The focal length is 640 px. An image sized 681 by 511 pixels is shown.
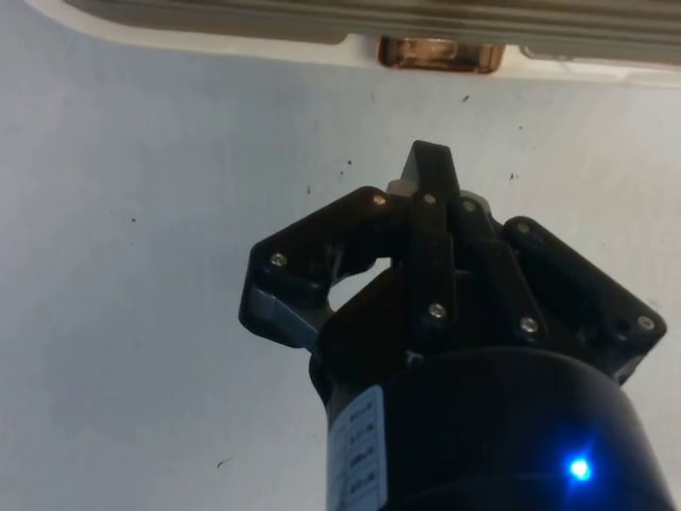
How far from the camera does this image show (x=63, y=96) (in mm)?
383

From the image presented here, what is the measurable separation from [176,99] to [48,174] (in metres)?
0.097

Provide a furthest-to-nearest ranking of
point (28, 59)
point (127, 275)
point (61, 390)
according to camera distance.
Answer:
point (61, 390)
point (127, 275)
point (28, 59)

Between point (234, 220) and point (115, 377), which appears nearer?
point (234, 220)

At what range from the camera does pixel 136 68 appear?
37.5 centimetres

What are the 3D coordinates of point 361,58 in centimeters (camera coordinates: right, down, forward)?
(1.1, -12.0, 37.2)

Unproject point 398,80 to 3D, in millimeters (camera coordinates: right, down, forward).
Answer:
(33, -109, 378)

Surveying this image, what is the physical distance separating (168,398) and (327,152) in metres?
0.232

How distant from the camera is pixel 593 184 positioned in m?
0.409

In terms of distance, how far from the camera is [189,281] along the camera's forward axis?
0.445m

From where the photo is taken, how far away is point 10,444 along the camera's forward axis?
1.706 ft

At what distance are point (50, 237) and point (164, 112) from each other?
0.120m

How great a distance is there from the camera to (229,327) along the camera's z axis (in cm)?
46.3

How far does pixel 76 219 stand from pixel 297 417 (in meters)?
0.218

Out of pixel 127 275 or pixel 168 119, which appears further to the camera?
pixel 127 275

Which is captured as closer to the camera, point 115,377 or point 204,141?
point 204,141

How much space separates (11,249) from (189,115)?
0.158 m

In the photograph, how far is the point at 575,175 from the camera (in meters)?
0.406

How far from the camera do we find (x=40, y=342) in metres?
0.470

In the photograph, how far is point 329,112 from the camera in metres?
0.387

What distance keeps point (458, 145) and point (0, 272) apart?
1.034 feet

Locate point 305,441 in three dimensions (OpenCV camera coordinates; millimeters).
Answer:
(-29, 139, 517)

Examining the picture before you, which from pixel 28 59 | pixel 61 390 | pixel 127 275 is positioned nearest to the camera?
pixel 28 59
